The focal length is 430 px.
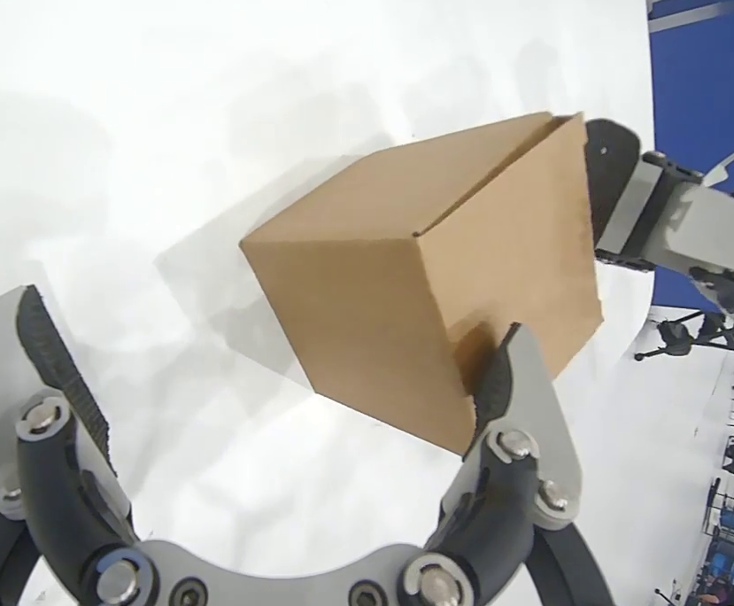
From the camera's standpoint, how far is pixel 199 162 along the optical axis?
140 mm

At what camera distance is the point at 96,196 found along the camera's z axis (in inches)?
4.57

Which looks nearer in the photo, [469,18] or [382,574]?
[382,574]

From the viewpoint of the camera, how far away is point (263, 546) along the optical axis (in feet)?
0.59

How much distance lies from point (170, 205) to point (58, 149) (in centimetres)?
3.8

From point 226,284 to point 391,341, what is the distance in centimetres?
6.6

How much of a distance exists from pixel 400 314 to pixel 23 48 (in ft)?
0.42

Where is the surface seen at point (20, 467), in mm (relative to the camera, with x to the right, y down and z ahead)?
(-59, 29, 61)

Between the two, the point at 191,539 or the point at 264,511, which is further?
the point at 264,511

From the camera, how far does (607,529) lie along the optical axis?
3378mm

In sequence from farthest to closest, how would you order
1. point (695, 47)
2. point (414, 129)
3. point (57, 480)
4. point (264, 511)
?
1. point (695, 47)
2. point (414, 129)
3. point (264, 511)
4. point (57, 480)

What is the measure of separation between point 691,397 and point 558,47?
5107 millimetres

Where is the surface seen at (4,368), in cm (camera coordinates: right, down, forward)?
(-7.1, 1.3, 7.0)

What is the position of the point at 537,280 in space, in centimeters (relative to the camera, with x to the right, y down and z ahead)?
(5.1, -0.7, 14.1)

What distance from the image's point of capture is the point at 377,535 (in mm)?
239

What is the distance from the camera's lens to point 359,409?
0.17 m

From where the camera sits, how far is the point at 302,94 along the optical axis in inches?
6.66

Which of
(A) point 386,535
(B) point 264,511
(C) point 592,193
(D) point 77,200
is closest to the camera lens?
(D) point 77,200

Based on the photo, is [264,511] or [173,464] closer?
[173,464]

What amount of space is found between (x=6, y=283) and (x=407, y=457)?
0.22 metres

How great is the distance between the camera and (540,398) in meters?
0.11

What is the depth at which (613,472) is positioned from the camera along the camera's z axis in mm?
3183

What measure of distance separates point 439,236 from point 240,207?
3.23 inches
